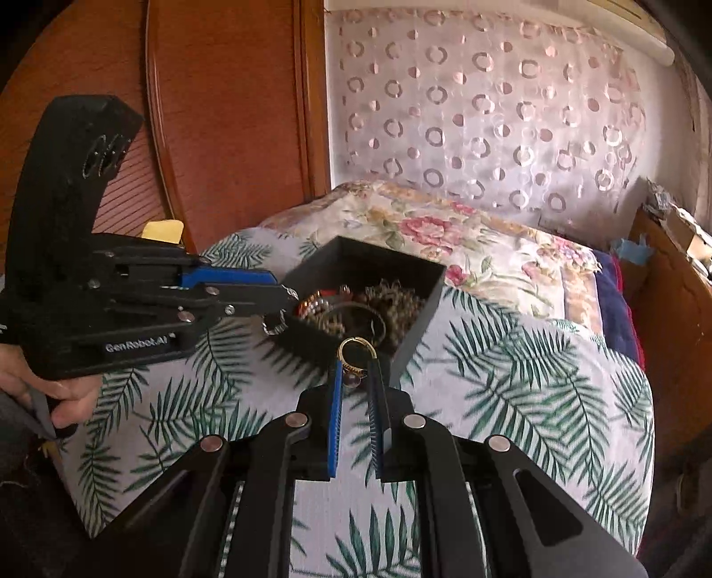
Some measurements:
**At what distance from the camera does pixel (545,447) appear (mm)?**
158mm.

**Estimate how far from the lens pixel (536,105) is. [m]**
1.110m.

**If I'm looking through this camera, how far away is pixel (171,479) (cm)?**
4.6cm.

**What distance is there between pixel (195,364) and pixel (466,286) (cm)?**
70.8cm.

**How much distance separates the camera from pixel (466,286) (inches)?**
29.4in.

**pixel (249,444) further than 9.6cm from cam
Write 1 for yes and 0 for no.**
0

